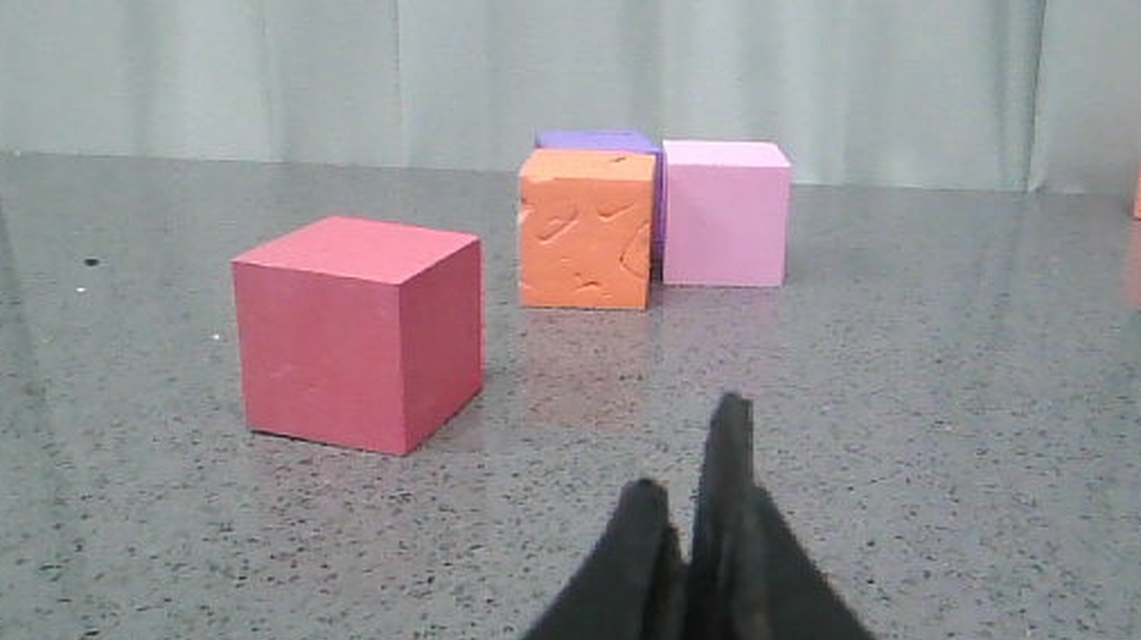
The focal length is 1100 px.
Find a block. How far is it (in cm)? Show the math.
Position in the image: (357, 309)
Opposite edges: (240, 335), (481, 335)
Span in the image = 481 - 240 = 241 px
Real span: about 8.0 cm
Depth = focal length * real span / span in the image = 1100 * 8.0 / 241 = 36.5 cm
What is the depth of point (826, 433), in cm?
39.4
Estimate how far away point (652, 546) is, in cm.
9.8
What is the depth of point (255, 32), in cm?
75.9
